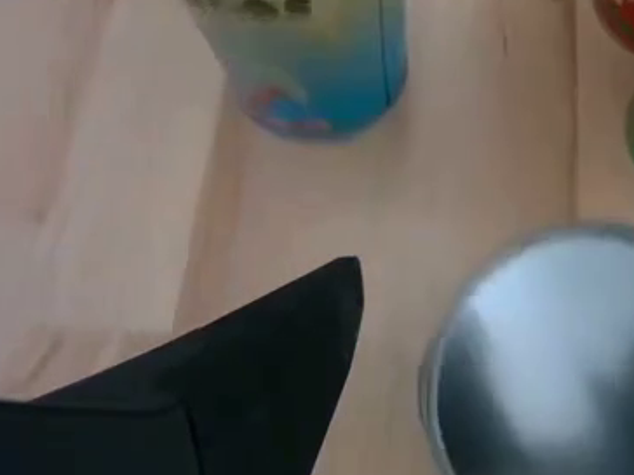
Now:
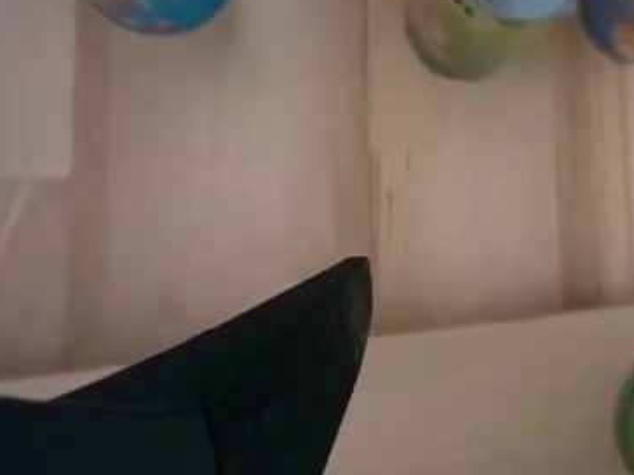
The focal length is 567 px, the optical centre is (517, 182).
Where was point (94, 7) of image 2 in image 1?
[239, 106]
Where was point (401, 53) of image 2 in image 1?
[621, 169]
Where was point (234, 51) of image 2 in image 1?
[403, 163]
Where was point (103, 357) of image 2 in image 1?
out of view
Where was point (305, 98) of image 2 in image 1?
[492, 230]
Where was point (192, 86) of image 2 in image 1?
[344, 209]
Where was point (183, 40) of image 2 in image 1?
[340, 148]
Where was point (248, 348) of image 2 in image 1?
on the gripper
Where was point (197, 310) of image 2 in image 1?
out of view
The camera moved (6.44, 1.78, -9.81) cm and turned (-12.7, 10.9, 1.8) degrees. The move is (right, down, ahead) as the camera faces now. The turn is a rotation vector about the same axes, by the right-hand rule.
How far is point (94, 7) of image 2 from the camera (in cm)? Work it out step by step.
Same point in image 1: (239, 106)
Lens distortion: small
Without the rotation = (239, 106) rotated by (12.7, -10.9, -1.8) degrees = (61, -35)
Parallax in y = -35 − 7 = -42 px
Pixels from centre = -35 − 182 = -217 px
Depth = (focal length × move down − pixels from centre × move ahead) ÷ parallax = (567 × 1.78 − (-217) × (-9.81)) ÷ (-42) = (1009.26 − 2128.77) ÷ (-42) = -1119.51 ÷ (-42) = 26.7 cm
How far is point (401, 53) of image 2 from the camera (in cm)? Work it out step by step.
Same point in image 1: (621, 169)
Lens distortion: small
Without the rotation = (621, 169) rotated by (12.7, -10.9, -1.8) degrees = (511, 40)
Parallax in x = 511 − 401 = 110 px
Pixels from centre = 511 − 517 = -6 px
Depth = (focal length × move right − pixels from centre × move ahead) ÷ parallax = (567 × 6.44 − (-6) × (-9.81)) ÷ 110 = (3651.48 − 58.86) ÷ 110 = 3592.62 ÷ 110 = 32.7 cm
